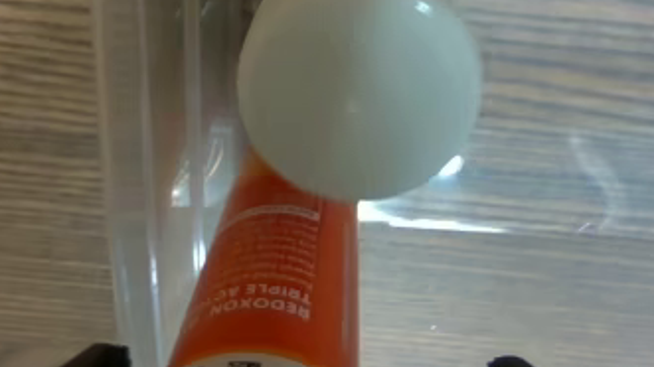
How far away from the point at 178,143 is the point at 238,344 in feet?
0.432

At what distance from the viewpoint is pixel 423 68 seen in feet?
0.234

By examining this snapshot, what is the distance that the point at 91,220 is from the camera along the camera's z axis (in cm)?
21.7

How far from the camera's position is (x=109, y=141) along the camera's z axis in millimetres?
204

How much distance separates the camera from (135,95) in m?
0.196

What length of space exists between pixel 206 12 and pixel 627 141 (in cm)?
13.6

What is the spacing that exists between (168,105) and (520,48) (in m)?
0.108

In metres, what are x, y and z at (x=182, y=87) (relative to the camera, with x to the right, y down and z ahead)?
(-0.045, -0.030, 0.195)

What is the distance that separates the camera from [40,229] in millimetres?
219

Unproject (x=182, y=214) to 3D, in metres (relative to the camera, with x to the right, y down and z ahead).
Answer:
(-0.049, 0.010, 0.216)

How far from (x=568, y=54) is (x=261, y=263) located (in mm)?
134

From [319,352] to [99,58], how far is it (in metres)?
0.140

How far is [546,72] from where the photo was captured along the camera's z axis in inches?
7.63

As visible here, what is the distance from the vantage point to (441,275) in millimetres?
228

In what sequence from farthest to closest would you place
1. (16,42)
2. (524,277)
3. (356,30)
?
1. (524,277)
2. (16,42)
3. (356,30)

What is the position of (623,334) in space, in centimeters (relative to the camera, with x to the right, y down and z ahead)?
(10.9, 5.5, 24.1)

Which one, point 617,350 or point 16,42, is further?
point 617,350

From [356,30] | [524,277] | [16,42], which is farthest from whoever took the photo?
[524,277]

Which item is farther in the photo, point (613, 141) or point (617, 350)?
point (617, 350)

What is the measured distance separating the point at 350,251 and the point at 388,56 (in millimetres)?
50

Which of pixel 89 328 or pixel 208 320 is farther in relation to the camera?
pixel 89 328

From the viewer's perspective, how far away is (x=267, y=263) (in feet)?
0.320

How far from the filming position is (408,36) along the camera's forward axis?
2.74 inches
